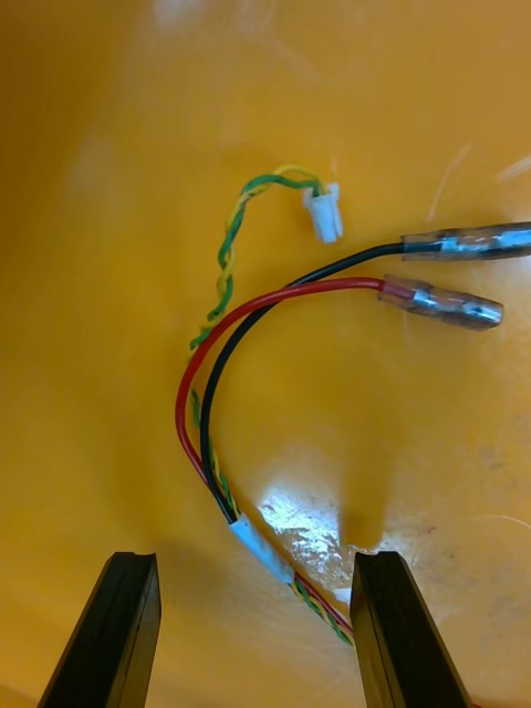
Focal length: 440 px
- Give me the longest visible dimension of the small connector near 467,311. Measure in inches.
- Around 0.9in, longest side.
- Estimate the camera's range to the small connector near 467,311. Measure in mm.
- It's about 80mm away.
